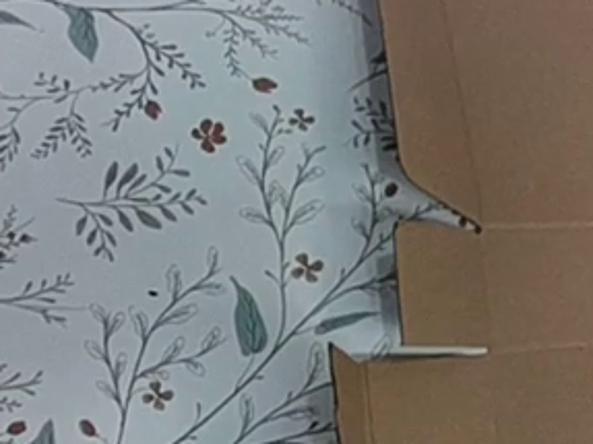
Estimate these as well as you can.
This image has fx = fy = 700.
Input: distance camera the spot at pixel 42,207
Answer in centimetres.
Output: 31.0 cm
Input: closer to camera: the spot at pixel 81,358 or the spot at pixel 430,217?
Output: the spot at pixel 81,358
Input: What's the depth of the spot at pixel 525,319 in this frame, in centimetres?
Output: 31.9 cm
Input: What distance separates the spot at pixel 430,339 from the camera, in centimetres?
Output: 30.4 cm
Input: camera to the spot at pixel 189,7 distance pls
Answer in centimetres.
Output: 35.9 cm
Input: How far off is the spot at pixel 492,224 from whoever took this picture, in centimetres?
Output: 33.5 cm
